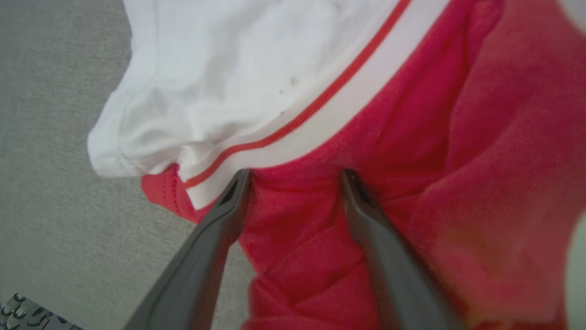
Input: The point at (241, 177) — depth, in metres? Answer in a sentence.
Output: The estimated depth of the point at (241, 177) from the camera is 0.097 metres.
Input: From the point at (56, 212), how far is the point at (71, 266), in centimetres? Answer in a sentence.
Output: A straight line from the point at (56, 212) to the point at (71, 266) would be 3.1 centimetres long.
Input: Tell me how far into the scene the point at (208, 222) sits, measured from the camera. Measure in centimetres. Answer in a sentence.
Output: The point at (208, 222) sits 7.6 centimetres from the camera.
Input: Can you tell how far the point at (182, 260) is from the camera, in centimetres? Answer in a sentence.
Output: The depth of the point at (182, 260) is 6.4 centimetres.
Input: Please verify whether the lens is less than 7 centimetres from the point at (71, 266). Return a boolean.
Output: false
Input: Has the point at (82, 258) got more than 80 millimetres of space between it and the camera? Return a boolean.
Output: true
